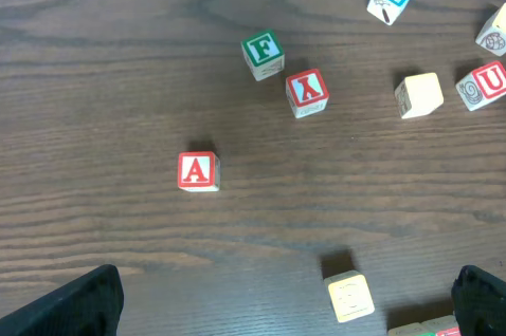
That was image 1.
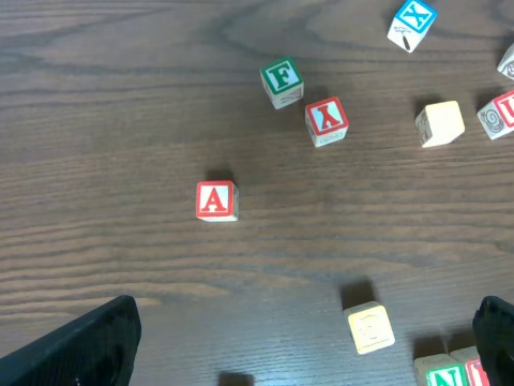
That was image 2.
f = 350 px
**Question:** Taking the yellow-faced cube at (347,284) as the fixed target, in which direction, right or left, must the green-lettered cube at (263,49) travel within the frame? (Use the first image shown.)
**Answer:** right

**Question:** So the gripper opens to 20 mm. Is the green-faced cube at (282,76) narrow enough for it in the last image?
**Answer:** no

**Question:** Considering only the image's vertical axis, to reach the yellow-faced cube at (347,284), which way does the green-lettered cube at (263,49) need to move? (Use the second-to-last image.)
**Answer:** down

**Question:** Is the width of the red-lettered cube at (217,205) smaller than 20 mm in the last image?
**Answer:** no

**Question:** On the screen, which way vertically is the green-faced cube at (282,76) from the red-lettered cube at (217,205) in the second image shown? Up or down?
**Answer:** up

